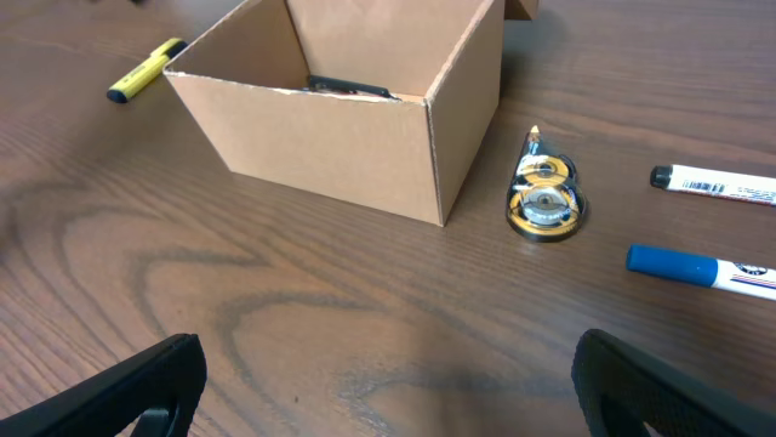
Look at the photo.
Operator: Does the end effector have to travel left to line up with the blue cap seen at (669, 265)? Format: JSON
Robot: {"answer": false}
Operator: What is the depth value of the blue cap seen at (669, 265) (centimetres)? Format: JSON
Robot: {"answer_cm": 20.5}
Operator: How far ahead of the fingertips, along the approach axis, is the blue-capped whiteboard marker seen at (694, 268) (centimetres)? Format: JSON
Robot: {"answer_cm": 10.1}
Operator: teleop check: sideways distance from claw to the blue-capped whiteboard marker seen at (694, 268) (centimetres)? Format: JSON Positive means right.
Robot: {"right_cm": 15.9}
